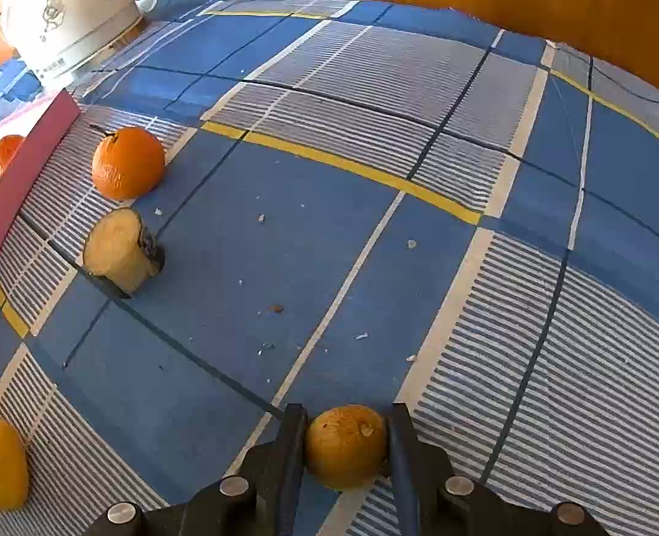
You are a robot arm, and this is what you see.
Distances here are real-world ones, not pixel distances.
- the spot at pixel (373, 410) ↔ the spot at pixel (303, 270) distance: 6.3 cm
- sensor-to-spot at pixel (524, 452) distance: 10.3 cm
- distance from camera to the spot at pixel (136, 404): 12.8 cm
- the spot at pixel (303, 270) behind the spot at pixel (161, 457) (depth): 3.3 cm
